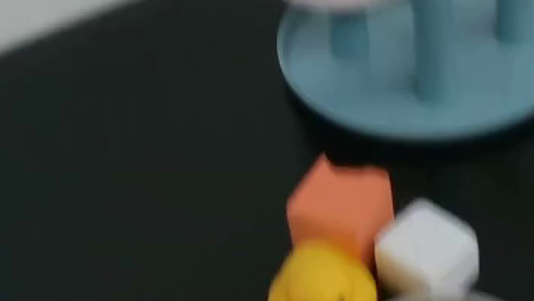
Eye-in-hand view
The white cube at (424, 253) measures 4.5 cm across.
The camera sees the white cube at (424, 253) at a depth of 40.1 cm.
